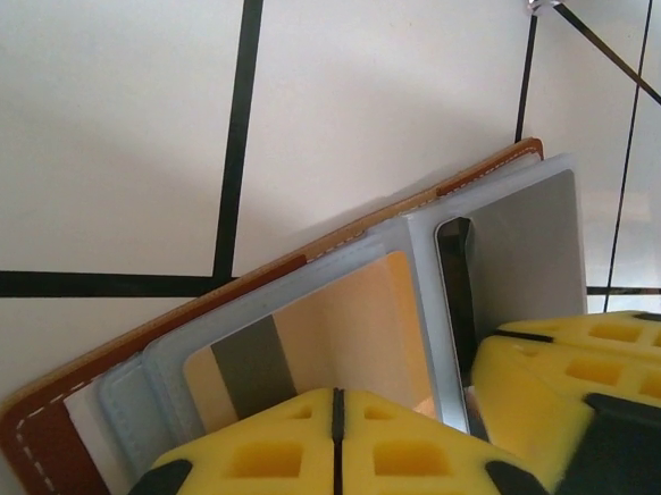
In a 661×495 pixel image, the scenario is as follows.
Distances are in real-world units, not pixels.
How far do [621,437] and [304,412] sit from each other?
0.06m

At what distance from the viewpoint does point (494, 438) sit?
109 millimetres

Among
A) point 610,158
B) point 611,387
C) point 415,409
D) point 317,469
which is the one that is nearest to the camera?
point 317,469

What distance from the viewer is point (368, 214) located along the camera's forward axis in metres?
0.11

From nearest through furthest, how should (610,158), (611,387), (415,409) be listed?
(611,387) < (415,409) < (610,158)

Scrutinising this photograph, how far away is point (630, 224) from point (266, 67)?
0.699 feet

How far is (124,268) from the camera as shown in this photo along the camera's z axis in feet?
0.25

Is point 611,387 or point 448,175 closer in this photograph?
point 611,387

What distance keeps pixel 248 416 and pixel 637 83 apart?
22.9cm

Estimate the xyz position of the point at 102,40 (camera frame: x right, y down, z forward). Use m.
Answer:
(-0.035, -0.032, 0.069)

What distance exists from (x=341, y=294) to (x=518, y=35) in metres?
0.10

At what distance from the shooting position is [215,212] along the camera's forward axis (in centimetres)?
8.4

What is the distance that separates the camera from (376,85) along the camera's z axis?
106 mm

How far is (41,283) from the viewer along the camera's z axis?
68mm

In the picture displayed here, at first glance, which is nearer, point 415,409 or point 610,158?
point 415,409

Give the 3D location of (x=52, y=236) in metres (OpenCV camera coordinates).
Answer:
(-0.042, -0.002, 0.068)

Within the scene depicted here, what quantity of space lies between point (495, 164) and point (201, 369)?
105 millimetres

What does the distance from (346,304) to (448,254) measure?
3.1cm

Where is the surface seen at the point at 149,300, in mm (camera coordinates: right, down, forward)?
(-32, 9, 78)

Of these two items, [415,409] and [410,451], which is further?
[415,409]

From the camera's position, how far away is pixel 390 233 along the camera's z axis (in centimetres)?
10.5

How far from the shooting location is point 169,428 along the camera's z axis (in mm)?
81

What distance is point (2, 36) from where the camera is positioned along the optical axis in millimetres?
62
